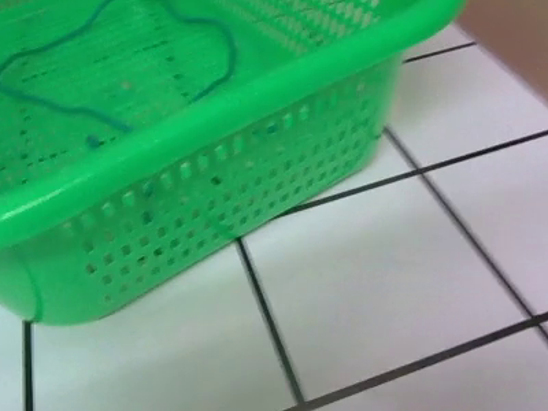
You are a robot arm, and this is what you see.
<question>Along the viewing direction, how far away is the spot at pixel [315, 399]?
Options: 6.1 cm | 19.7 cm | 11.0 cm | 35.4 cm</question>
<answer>19.7 cm</answer>
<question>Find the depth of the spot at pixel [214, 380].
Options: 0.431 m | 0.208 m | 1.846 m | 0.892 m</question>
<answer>0.208 m</answer>
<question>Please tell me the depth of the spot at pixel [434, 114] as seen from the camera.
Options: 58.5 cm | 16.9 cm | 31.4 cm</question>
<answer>31.4 cm</answer>
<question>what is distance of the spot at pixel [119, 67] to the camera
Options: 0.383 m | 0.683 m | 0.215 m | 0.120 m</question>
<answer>0.383 m</answer>
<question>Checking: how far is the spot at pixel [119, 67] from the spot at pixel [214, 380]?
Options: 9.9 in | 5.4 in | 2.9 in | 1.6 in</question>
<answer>9.9 in</answer>
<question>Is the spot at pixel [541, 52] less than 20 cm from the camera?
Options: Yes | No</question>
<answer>No</answer>
